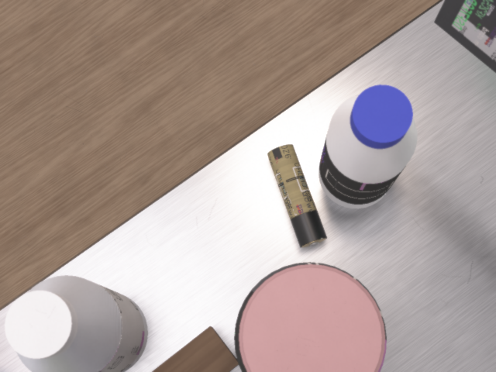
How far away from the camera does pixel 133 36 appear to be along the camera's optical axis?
1.412 metres

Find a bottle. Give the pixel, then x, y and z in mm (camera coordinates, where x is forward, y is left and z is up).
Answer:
(76, 327), at (375, 79, -65)

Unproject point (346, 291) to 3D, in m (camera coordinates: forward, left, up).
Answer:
(0.423, -0.051, -0.054)

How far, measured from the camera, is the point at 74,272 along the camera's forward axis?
0.527 meters

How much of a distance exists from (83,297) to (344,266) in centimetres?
19.0

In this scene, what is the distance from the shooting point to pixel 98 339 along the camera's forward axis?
398 mm

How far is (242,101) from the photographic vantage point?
4.537ft

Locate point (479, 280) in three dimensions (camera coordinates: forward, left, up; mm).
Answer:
(520, -147, -60)

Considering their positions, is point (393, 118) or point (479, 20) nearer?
point (479, 20)

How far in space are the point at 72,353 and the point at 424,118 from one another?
28.2 centimetres

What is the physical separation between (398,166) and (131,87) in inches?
39.66

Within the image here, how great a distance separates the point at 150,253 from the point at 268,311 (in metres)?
0.131

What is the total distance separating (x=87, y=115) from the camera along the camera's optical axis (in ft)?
4.543

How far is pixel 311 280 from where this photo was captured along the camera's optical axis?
424 mm

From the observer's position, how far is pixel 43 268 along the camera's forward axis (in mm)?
1333

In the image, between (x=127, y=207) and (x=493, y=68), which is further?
(x=127, y=207)

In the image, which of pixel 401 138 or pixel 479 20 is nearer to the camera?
pixel 479 20

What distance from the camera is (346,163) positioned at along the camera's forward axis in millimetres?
439
